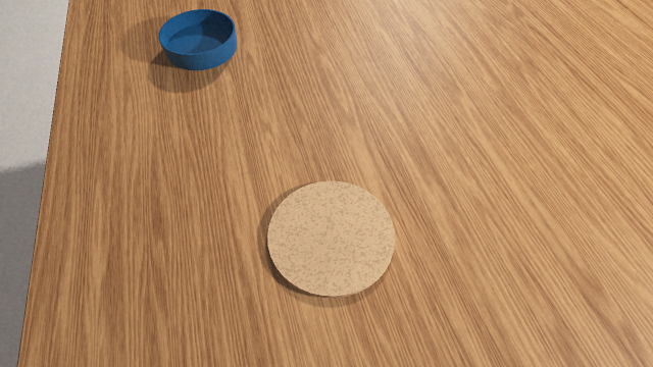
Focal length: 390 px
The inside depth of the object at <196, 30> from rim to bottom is 1.6cm.
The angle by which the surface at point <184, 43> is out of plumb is 90 degrees.
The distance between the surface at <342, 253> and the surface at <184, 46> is 29.2cm.
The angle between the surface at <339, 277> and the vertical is 90 degrees.
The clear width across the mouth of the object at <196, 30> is 7.6cm.
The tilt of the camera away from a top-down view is 34 degrees.
